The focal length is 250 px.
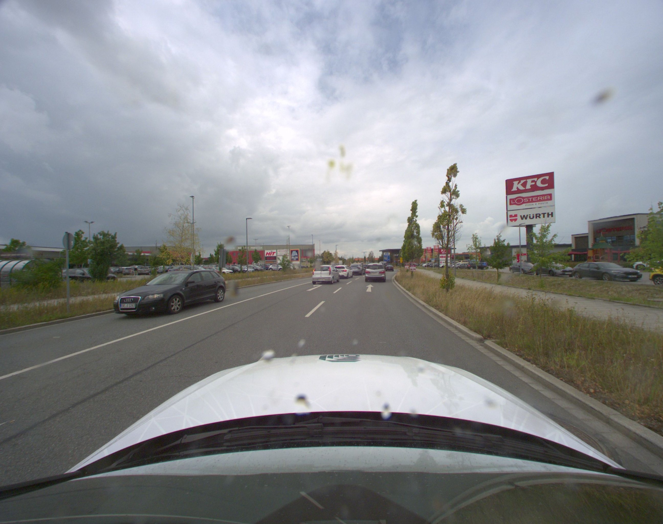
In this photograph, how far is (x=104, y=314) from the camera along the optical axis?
8520 mm

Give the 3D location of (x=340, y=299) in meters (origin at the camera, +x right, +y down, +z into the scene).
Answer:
(0.20, 1.65, 10.65)

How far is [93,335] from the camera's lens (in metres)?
5.65

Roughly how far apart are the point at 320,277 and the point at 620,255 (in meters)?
16.1

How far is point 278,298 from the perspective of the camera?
1106 centimetres

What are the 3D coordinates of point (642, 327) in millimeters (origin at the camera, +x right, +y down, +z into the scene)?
(5704, 1231, 4612)

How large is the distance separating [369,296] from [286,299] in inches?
151

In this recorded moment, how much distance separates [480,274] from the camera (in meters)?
35.4

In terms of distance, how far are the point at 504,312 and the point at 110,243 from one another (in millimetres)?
28197

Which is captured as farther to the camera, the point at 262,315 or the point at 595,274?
the point at 595,274

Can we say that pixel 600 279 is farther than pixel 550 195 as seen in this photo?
No

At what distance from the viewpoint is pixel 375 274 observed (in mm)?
20427

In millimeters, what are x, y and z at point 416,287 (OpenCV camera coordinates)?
(4408, 1451, 13646)

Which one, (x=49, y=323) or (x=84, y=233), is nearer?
(x=49, y=323)

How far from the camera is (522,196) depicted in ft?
176

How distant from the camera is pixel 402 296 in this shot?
11.6 meters

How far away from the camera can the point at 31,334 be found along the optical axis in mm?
6119

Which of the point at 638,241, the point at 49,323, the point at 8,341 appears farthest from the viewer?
the point at 638,241

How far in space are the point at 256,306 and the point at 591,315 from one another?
9429 millimetres

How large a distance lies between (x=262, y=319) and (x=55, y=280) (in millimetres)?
13706

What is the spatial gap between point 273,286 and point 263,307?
1031 cm

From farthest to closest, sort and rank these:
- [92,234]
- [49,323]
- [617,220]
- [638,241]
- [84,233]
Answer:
[617,220] > [84,233] > [92,234] > [638,241] > [49,323]

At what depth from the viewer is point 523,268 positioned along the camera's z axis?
98.5 ft
